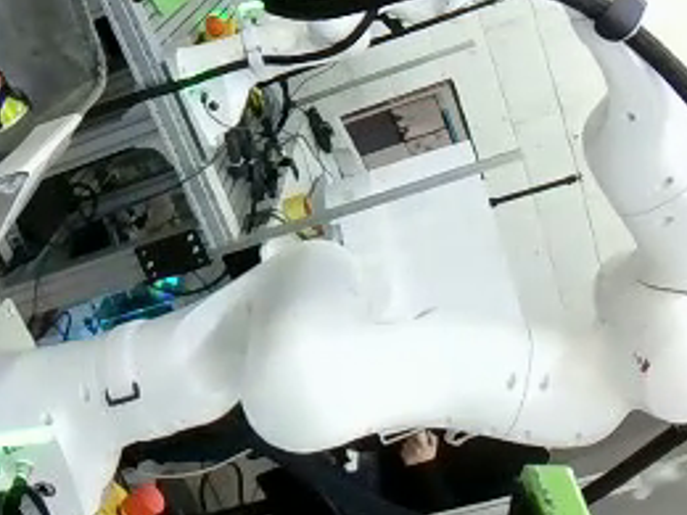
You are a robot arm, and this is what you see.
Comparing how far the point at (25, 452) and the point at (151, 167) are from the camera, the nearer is the point at (25, 452).
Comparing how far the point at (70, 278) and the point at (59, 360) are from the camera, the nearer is the point at (59, 360).
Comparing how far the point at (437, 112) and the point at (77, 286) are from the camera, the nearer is the point at (77, 286).
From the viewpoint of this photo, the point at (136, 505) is 100 cm away.
